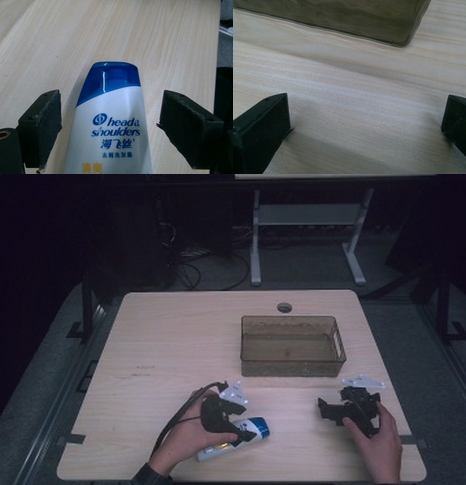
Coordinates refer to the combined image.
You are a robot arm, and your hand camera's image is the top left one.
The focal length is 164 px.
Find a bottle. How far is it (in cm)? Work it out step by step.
Location: (110, 112)
Edge pixels: (73, 120), (145, 120)
Size in pixels = 145 - 73 = 72 px
Actual size ≈ 5.1 cm
Distance from the camera = focal length * actual size / size in pixels = 164 * 5.1 / 72 = 11.6 cm
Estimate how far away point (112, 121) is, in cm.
11.0
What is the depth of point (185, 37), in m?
0.198
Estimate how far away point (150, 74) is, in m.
0.171
